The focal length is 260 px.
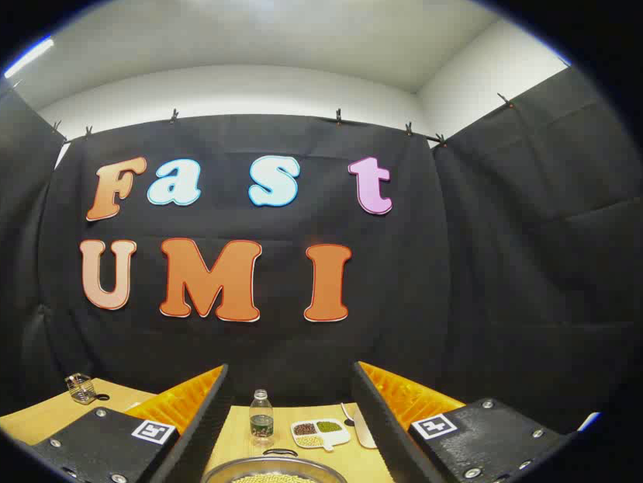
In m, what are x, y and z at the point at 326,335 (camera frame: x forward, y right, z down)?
(0.875, 0.029, 0.396)

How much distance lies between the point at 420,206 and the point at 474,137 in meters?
0.513

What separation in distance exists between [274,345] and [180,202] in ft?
2.371

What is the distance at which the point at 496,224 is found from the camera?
2.728ft

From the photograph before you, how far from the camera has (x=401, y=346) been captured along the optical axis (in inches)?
36.16

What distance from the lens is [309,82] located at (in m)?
1.518

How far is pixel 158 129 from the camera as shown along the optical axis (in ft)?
3.007

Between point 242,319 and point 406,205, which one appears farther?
point 406,205

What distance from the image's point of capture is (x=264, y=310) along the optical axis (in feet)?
2.710

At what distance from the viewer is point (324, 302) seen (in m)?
0.888

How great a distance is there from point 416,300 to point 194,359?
91.9cm

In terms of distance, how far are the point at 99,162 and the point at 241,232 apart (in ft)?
2.935

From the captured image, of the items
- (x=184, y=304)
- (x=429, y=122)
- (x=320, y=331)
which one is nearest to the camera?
(x=184, y=304)

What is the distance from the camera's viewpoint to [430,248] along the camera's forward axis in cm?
102.1

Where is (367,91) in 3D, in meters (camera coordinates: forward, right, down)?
(1.659, 0.421, -1.385)

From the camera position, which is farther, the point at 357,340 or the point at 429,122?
the point at 429,122

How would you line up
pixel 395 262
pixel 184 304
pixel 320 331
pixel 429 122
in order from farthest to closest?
pixel 429 122 → pixel 395 262 → pixel 320 331 → pixel 184 304

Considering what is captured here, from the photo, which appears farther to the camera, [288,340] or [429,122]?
[429,122]

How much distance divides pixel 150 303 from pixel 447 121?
224.1 centimetres

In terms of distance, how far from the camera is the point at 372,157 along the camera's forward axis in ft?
3.549

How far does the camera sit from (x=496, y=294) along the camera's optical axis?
763mm

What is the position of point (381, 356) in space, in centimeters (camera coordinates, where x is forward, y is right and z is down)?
(90.4, 26.2, 52.7)

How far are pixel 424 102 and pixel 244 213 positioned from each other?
2.004 m
